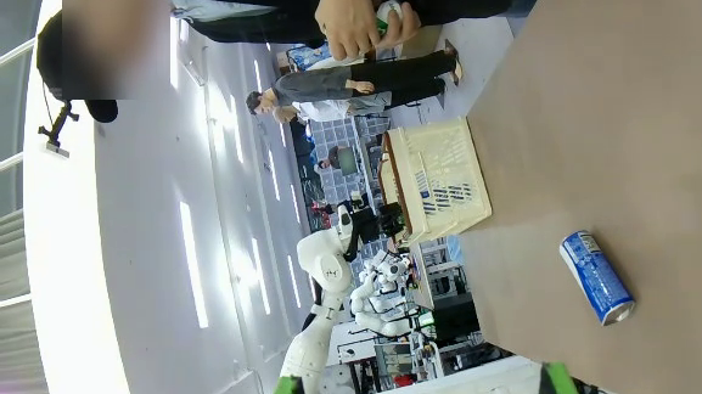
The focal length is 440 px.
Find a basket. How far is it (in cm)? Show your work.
Pixel: (433, 176)
Opposite edges: (417, 128), (446, 235)
Size in the image = √((446 - 417)² + (235 - 128)²) = 111 px
Real size ≈ 26.6 cm
Distance = focal length · real size / size in the image = 440 · 26.6 / 111 = 105.4 cm
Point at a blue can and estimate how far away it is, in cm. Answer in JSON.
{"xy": [612, 303], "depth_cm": 51.1}
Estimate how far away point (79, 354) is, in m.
2.486
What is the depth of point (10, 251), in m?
3.323
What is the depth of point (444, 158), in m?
1.020
